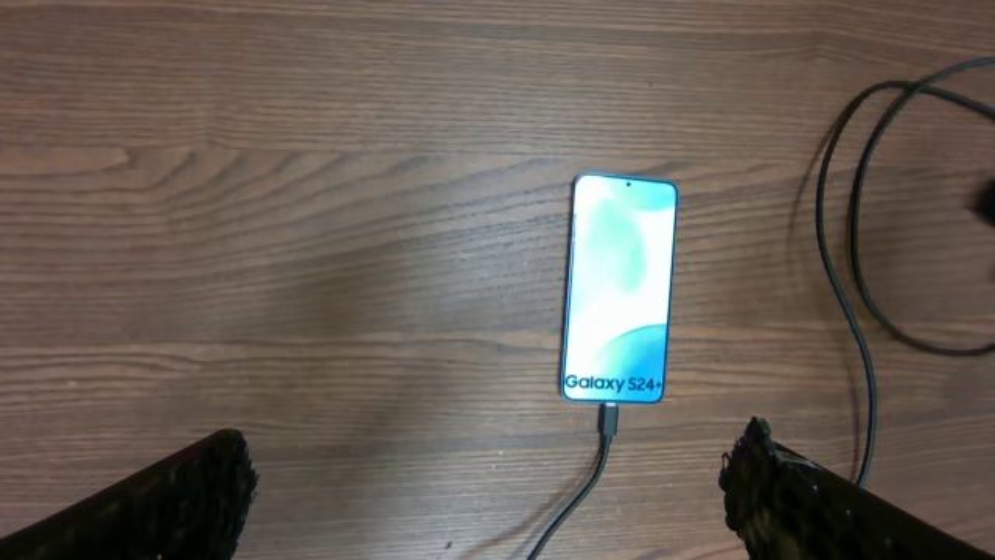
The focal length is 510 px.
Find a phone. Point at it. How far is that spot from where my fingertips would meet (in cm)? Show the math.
Where the fingertips would meet: pixel (493, 459), depth ≈ 9.5 cm
Phone: pixel (624, 226), depth ≈ 35.2 cm
Forward = object depth − fingertip depth = 35.2 − 9.5 = 25.7 cm
Right of the fingertips ≈ 8.8 cm
Down from the fingertips ≈ -7.2 cm
Straight-line distance = √(forward² + right² + down²) = √(25.7² + 8.8² + (-7.2)²) = 28.1 cm
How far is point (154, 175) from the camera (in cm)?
31.6
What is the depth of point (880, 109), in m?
0.392
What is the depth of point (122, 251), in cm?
31.4
